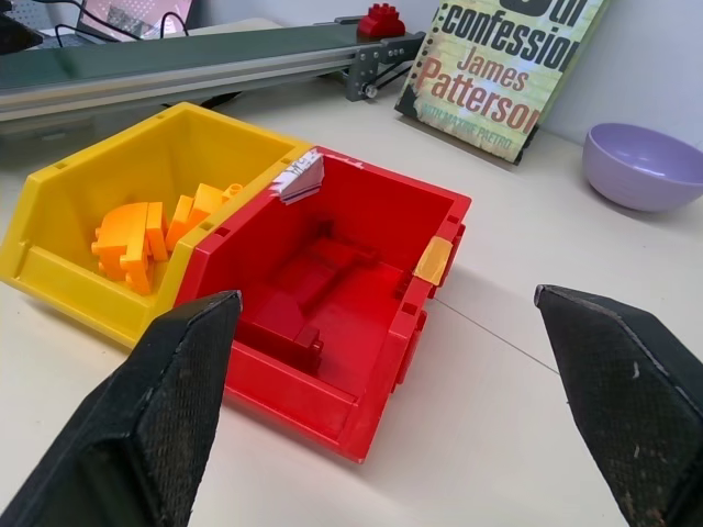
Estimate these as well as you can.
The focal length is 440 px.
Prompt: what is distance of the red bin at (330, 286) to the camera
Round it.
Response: ~31 centimeters.

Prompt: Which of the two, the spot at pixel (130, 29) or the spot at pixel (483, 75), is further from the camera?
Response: The spot at pixel (130, 29).

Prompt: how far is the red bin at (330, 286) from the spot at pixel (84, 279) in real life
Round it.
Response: ~16 centimeters.

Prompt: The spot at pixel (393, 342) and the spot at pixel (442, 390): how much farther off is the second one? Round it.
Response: ~7 centimeters.

